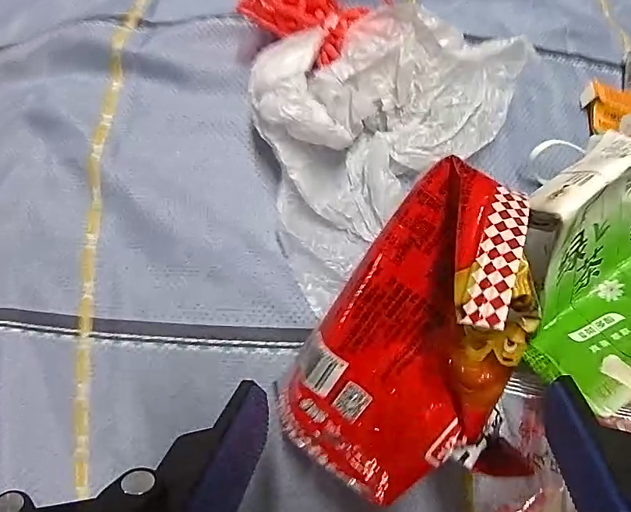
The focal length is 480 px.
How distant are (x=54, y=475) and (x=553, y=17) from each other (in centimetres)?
36.7

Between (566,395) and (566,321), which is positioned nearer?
(566,395)

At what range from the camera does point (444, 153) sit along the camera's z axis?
0.200 meters

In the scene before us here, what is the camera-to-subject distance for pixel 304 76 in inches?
7.00

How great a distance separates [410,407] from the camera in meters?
0.127

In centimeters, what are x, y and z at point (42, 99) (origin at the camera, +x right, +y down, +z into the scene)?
(-14.3, -7.8, 20.7)

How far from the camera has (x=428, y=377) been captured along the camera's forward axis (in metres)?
0.126

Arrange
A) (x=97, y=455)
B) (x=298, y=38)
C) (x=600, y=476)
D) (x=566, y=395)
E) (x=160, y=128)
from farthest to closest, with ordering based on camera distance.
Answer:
(x=160, y=128) > (x=298, y=38) > (x=97, y=455) > (x=566, y=395) > (x=600, y=476)

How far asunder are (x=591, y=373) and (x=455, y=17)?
20.8 centimetres

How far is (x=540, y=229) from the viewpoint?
0.133m

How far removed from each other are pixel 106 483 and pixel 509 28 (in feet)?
1.020

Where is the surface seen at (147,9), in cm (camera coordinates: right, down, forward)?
(-9.8, -13.3, 22.8)

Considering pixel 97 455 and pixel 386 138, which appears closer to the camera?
pixel 97 455

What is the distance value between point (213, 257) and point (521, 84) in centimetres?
18.5

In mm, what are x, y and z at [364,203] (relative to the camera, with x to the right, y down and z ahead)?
(20, -22, 199)

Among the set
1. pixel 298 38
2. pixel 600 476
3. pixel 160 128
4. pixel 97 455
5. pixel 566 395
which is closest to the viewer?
pixel 600 476

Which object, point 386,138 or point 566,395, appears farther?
point 386,138

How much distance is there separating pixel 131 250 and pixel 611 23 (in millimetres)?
333

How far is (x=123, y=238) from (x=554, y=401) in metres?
0.170

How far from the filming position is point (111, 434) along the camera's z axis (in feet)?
0.546

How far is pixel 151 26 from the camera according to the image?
8.81 inches

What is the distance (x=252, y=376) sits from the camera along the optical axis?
0.179m

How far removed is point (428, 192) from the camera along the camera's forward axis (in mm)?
123
